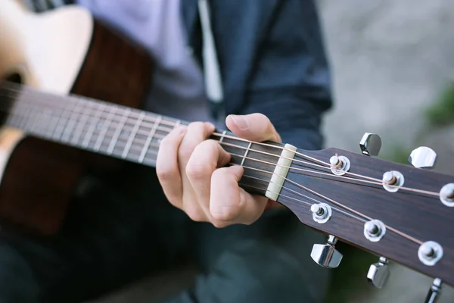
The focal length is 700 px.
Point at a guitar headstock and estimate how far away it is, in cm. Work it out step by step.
Position in the image: (376, 207)
Opposite edges: (288, 173), (453, 238)
Apparent size = √((453 − 288)² + (238 − 173)²) = 177 px
True size ≈ 12.5 cm
Distance = focal length × true size ÷ apparent size = 700 × 12.5 ÷ 177 = 49.4 cm
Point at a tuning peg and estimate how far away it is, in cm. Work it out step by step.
Position in the image: (327, 254)
Opposite edges: (323, 244), (331, 267)
Apparent size = √((331 − 323)² + (267 − 244)²) = 24 px
True size ≈ 1.8 cm
Distance = focal length × true size ÷ apparent size = 700 × 1.8 ÷ 24 = 52.5 cm
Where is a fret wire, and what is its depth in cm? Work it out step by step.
Position in the image: (150, 139)
Opposite edges: (139, 161), (160, 115)
Apparent size = √((160 − 139)² + (161 − 115)²) = 51 px
True size ≈ 4.6 cm
Distance = focal length × true size ÷ apparent size = 700 × 4.6 ÷ 51 = 63.1 cm
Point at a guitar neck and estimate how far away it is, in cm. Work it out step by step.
Position in the image: (90, 124)
Opposite edges: (4, 101), (187, 123)
Apparent size = √((187 − 4)² + (123 − 101)²) = 184 px
True size ≈ 18.7 cm
Distance = focal length × true size ÷ apparent size = 700 × 18.7 ÷ 184 = 71.1 cm
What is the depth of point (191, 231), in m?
0.808
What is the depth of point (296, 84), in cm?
73.3
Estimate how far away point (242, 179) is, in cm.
56.8
